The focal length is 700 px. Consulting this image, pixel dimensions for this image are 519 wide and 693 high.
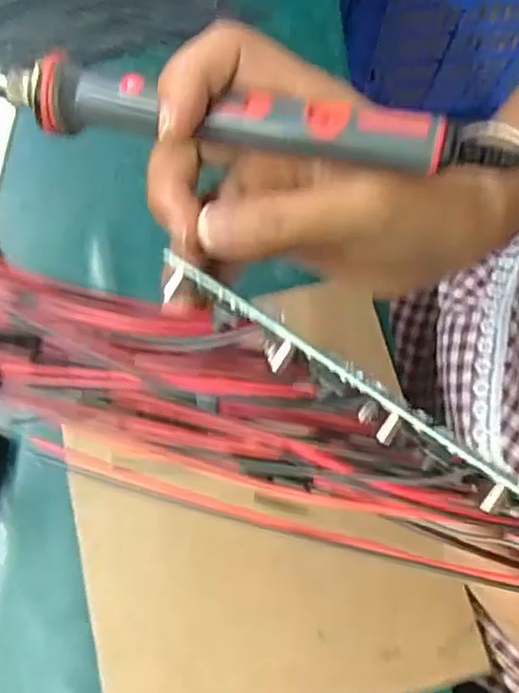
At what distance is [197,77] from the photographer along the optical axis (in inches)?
8.56

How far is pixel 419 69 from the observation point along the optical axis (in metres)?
1.084

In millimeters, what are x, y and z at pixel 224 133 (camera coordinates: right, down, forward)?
(-12, -71, 231)

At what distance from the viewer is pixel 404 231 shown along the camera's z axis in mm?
237

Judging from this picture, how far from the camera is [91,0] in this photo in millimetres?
413

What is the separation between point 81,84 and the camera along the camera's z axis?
232 mm

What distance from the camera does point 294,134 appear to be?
0.227 m

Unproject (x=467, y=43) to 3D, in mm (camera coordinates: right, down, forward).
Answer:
(314, -459, 1047)

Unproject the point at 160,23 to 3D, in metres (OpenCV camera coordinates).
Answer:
(-0.059, -0.194, 0.411)

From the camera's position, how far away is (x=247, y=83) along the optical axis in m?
0.226

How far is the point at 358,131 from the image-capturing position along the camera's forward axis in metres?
0.221

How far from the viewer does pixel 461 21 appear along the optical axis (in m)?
0.998
